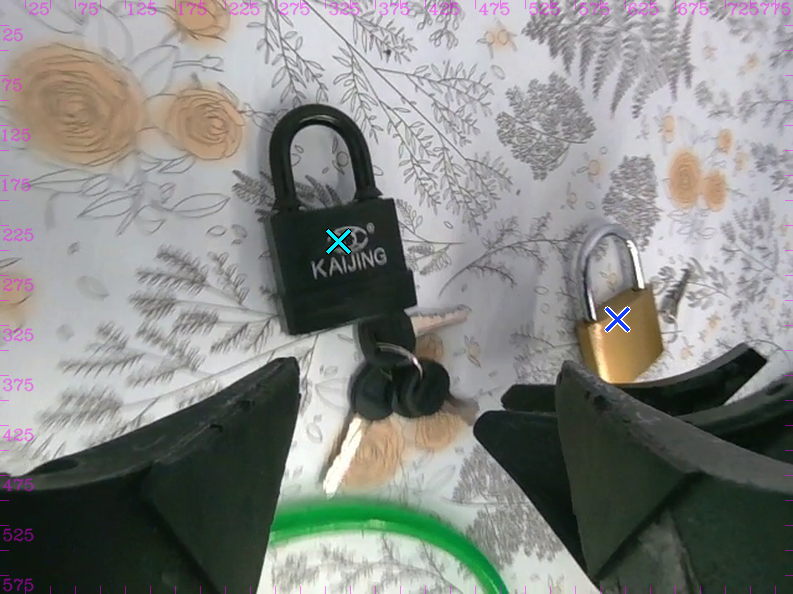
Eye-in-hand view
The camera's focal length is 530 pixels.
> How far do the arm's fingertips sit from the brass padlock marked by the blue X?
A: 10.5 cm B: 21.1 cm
B
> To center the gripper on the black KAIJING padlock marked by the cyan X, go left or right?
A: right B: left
B
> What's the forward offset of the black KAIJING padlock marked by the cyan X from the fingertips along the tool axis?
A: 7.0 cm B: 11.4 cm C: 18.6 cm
A
